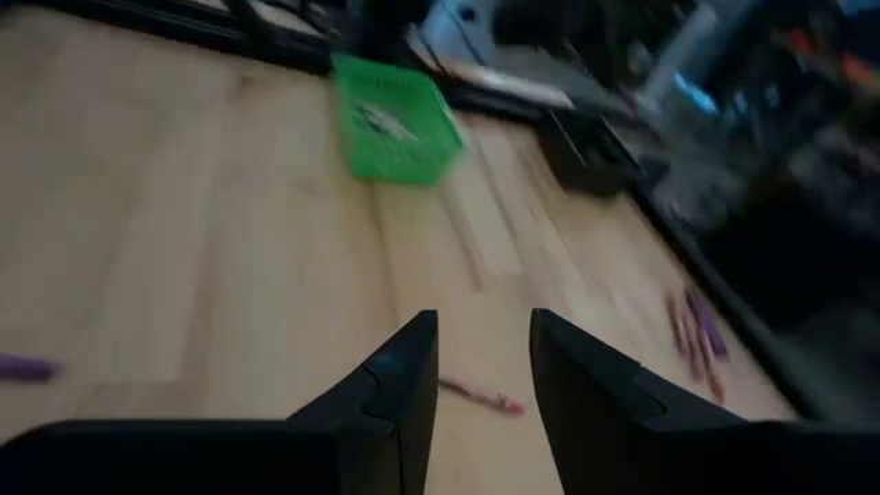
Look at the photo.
<question>What's the left-right separation from the fingertips to the purple crayon at pixel (19, 369)? Tell me briefly.</question>
<answer>Estimate: 22.6 cm to the left.</answer>
<question>How far ahead, along the approach direction, is the purple crayon at pixel (19, 369) from the gripper fingers? Tell me briefly.</question>
<answer>Looks like 9.2 cm.</answer>
<question>In the camera's picture, would you move the gripper up or down to point at the purple crayon at pixel (19, 369)? Tell me briefly.</question>
<answer>Nudge it down.</answer>
